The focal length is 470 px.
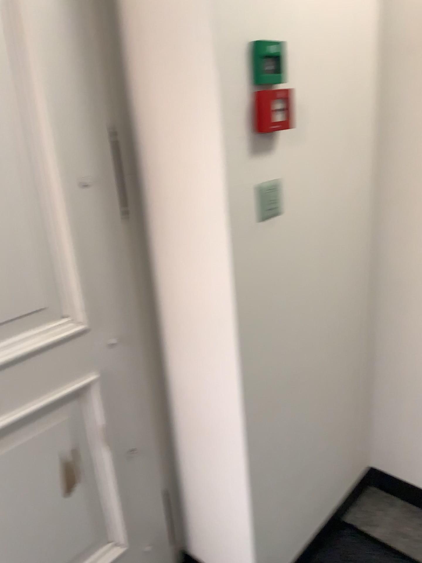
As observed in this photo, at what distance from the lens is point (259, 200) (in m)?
1.07

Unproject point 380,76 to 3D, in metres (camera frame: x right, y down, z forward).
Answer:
(0.50, -0.59, 1.38)

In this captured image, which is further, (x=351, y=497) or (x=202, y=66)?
(x=351, y=497)

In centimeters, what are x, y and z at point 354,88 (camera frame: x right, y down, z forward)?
(39, -51, 128)

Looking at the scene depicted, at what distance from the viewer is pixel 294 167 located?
3.76ft

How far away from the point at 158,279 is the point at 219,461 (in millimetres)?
588

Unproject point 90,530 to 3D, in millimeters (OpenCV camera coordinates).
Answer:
(-323, 685, 1259)

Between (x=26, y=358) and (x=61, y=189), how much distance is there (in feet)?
1.27

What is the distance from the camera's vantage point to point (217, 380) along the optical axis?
1284 mm

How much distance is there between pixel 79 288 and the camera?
3.61ft

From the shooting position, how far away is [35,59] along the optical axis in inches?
37.0

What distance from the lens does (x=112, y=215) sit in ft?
3.71

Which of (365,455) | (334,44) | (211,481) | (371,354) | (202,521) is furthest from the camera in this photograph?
(365,455)

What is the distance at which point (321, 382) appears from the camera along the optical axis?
4.68 feet

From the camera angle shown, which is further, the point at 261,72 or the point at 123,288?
the point at 123,288

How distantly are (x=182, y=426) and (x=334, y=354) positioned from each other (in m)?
0.52

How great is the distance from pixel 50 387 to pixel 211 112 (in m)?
0.72

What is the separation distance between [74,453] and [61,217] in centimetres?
59

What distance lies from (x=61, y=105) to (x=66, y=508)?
3.19 ft

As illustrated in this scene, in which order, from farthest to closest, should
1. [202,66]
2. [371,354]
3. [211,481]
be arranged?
1. [371,354]
2. [211,481]
3. [202,66]

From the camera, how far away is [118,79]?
3.48ft

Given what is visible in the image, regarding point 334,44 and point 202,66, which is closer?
point 202,66

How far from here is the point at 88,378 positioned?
1145mm
